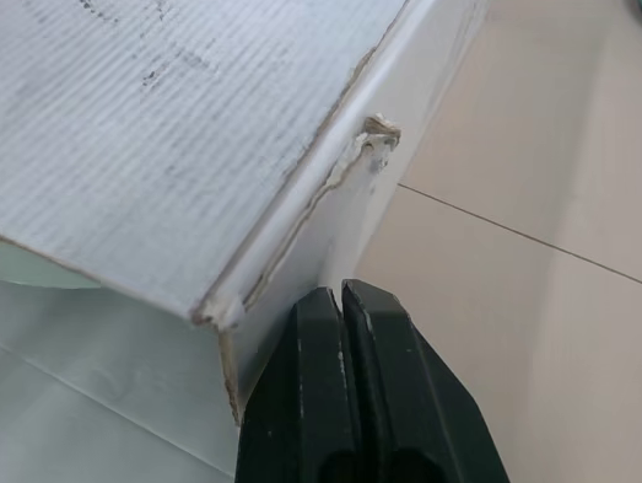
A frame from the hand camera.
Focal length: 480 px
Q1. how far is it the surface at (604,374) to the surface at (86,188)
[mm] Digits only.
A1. 148

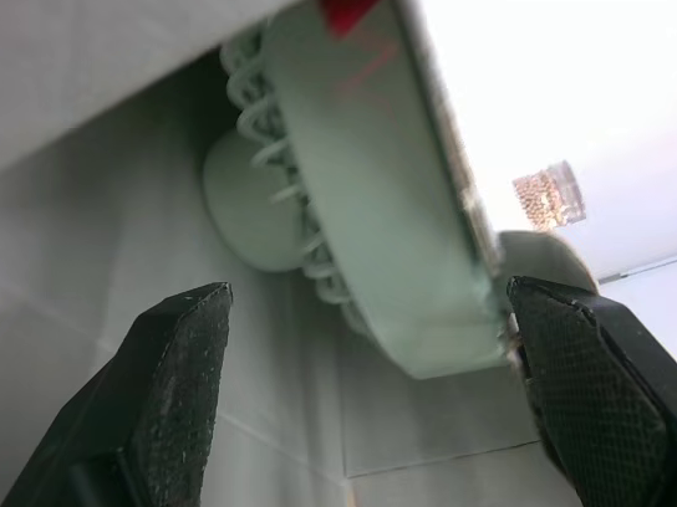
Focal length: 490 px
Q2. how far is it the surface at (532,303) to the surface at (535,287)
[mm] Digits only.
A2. 3

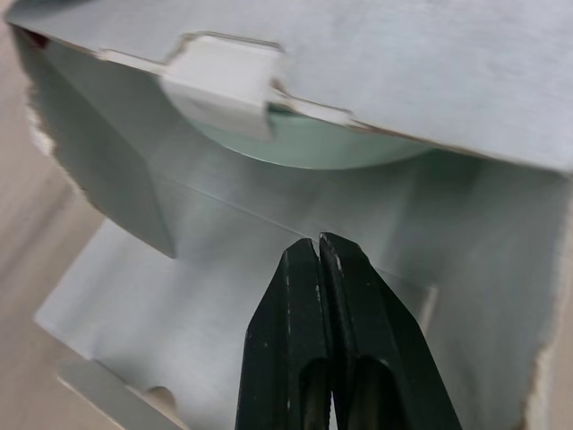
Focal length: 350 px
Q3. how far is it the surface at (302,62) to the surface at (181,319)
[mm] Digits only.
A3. 109

